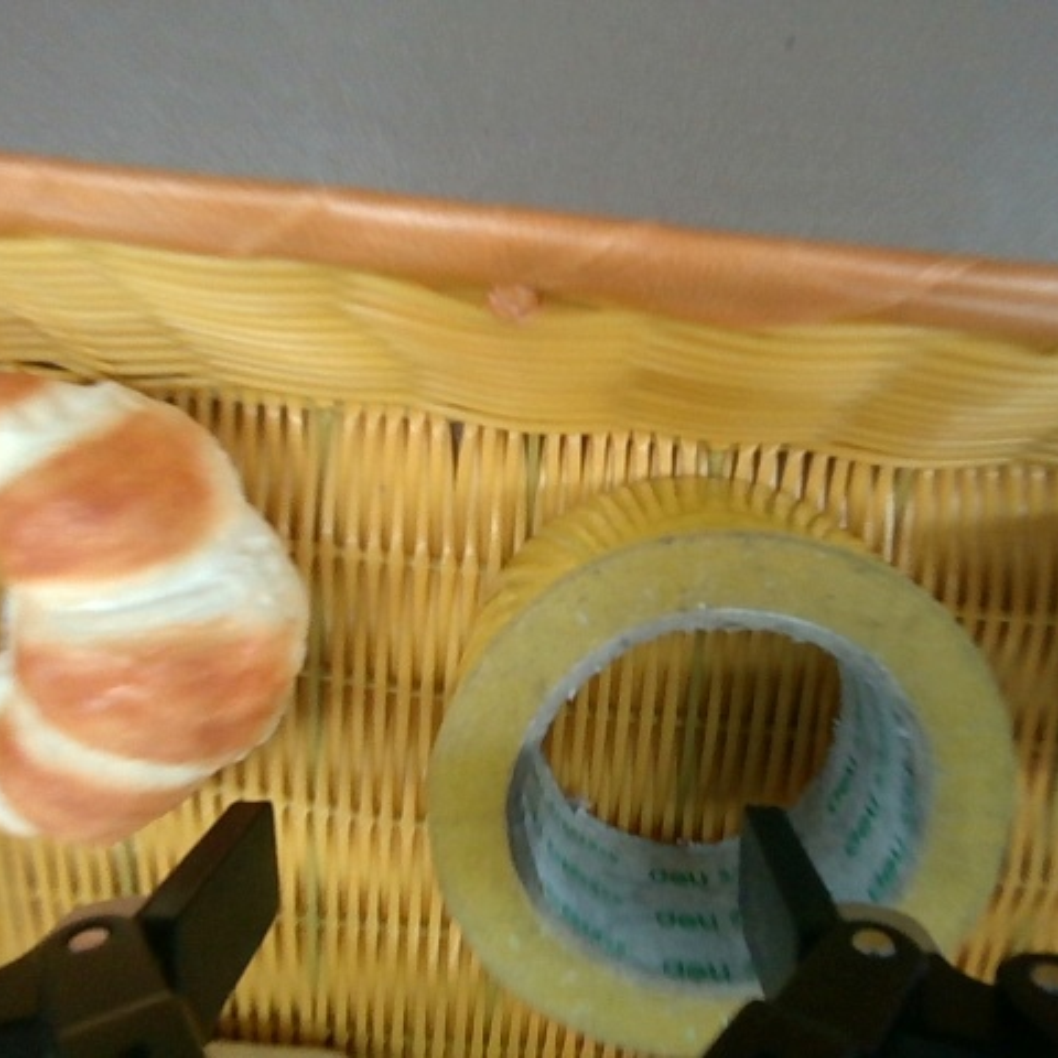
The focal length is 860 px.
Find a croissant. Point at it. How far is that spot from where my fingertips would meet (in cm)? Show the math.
Where the fingertips would meet: pixel (506, 861), depth ~ 16.4 cm
Croissant: pixel (115, 607), depth ~ 15.1 cm
Forward = object depth - fingertip depth = 15.1 - 16.4 = -1.3 cm
Right of the fingertips ~ -6.9 cm
Down from the fingertips ~ -5.0 cm
Straight-line distance = sqrt(forward**2 + right**2 + down**2) = sqrt((-1.3)**2 + (-6.9)**2 + (-5.0)**2) = 8.6 cm
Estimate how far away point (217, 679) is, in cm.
15.7
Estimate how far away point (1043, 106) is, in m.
0.178
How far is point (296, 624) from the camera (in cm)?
17.1
